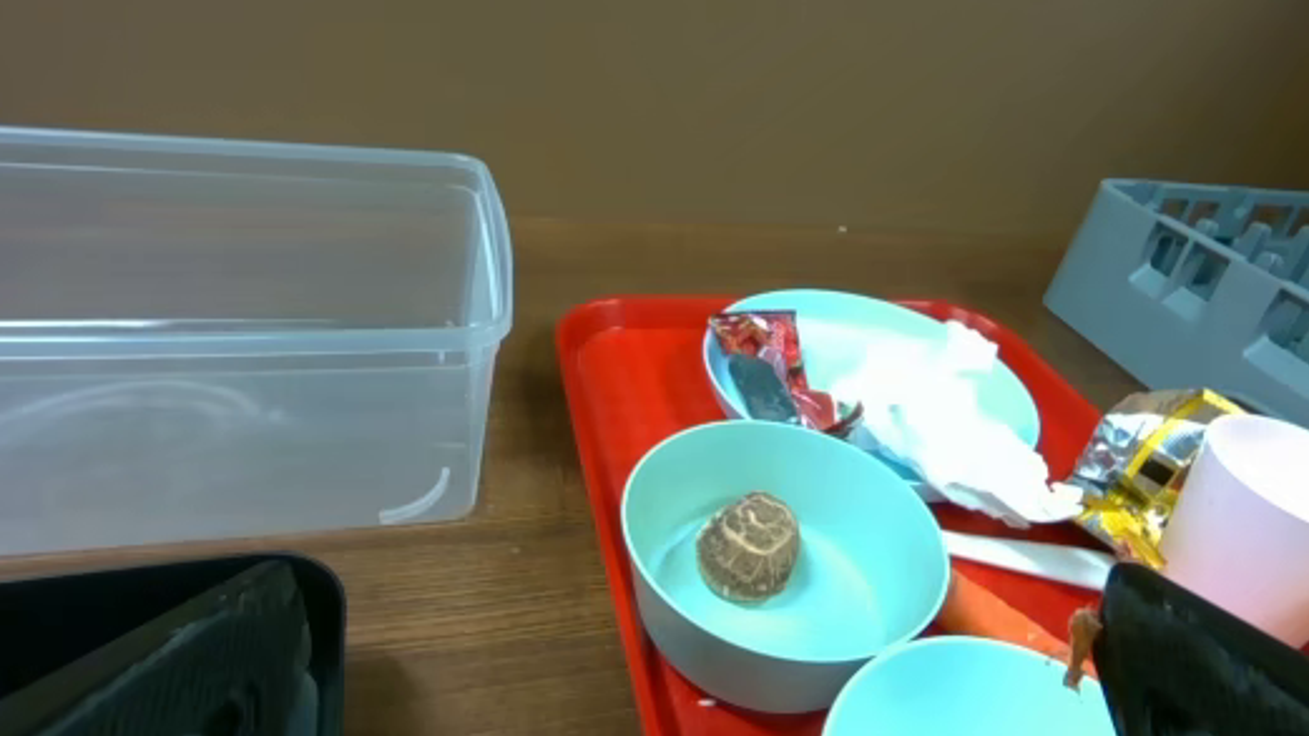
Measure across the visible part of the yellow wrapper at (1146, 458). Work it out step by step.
Physical size ≈ 7.7 cm
Edges: (1104, 542), (1181, 389)
Size in the image = √((1181 − 1104)² + (542 − 389)²) = 171 px
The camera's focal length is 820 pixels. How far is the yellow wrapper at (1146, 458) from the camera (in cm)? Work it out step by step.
Distance = focal length × physical size / size in the image = 820 × 7.7 / 171 = 36.9 cm
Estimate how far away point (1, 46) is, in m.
0.47
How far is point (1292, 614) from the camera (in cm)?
30.2
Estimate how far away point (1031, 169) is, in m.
0.72
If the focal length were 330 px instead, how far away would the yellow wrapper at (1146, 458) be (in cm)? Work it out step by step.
Distance = focal length × physical size / size in the image = 330 × 7.7 / 171 = 14.9 cm
